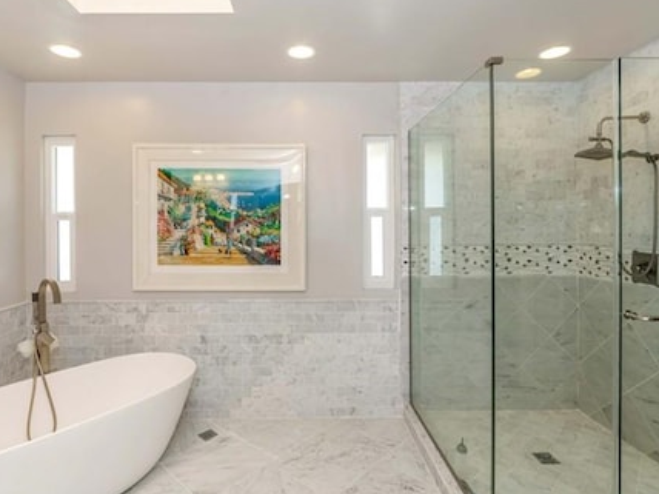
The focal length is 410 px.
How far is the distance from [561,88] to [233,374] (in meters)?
2.76

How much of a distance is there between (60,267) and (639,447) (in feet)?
11.7

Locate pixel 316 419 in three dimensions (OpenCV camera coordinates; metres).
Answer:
(-0.11, 1.20, 2.97)

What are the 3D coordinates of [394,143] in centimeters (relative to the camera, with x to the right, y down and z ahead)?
(46, -76, 295)

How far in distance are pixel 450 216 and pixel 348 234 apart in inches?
28.8

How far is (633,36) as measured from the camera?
2274mm

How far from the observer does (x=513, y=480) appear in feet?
6.89

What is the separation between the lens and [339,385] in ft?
9.81

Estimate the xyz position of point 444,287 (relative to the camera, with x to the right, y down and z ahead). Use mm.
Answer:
(716, 243, 2676)

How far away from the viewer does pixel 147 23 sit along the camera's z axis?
1.89 meters

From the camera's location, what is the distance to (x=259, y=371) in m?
2.93

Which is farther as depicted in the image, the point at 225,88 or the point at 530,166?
the point at 225,88

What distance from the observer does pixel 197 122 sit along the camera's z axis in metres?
2.80

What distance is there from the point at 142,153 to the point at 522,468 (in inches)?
116

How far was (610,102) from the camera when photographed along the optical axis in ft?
7.04

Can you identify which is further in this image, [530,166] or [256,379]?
[256,379]

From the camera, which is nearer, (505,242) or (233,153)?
(505,242)

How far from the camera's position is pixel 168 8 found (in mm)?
1776

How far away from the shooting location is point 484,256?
2.15 m

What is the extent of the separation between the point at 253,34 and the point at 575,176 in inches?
76.8

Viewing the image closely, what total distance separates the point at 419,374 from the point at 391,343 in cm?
28
